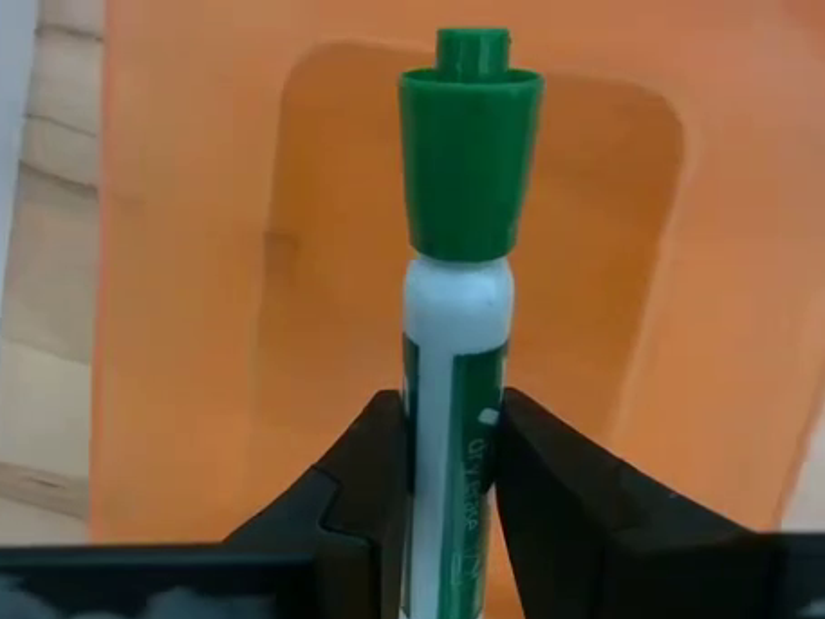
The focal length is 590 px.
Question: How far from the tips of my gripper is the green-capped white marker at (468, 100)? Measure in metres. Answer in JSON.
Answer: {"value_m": 0.059}

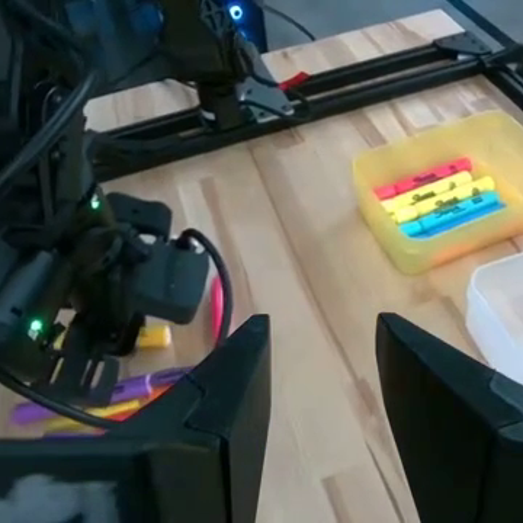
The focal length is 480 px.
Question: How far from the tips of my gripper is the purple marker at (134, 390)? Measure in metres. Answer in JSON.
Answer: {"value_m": 0.342}

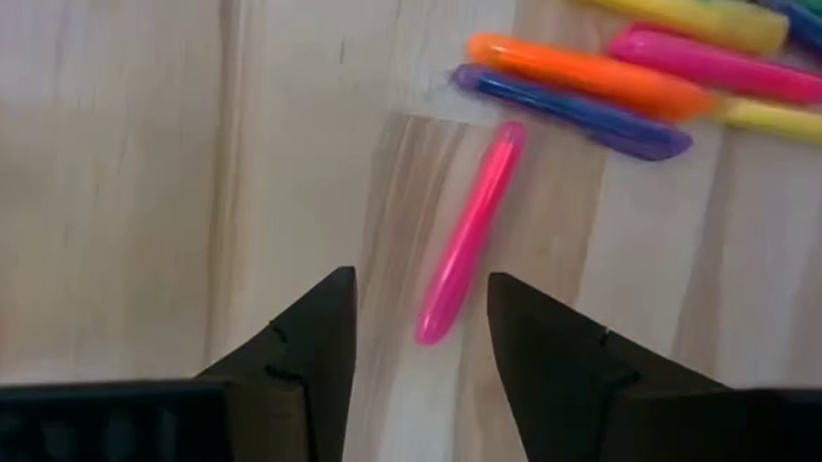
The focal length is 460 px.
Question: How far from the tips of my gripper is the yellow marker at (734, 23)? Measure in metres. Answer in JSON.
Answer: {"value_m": 0.149}

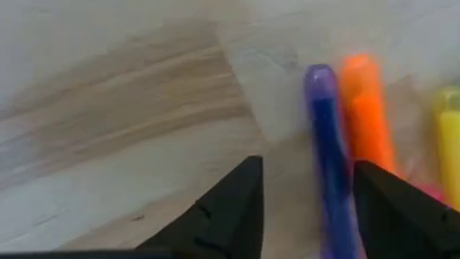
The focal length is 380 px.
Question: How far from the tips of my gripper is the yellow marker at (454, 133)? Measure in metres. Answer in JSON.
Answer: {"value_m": 0.047}

